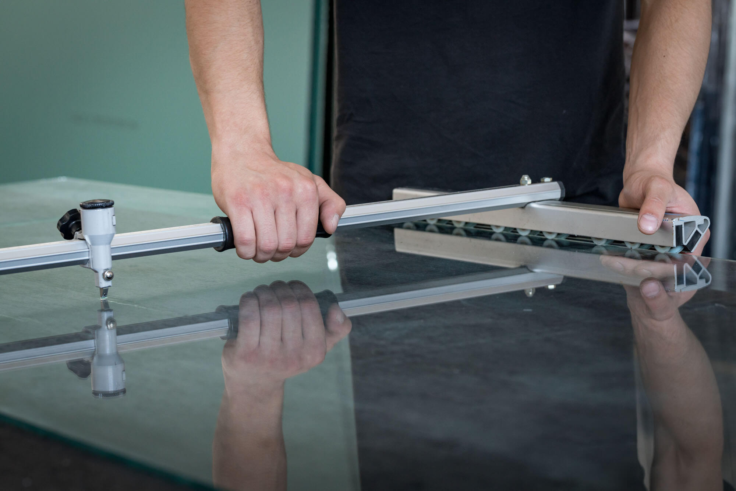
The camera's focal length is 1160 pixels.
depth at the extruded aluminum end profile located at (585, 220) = 101.1 cm
